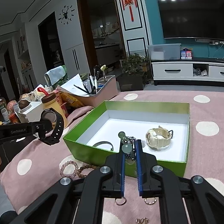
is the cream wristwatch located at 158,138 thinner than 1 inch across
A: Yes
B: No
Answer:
B
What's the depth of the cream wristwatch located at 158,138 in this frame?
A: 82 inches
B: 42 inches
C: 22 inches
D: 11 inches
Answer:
D
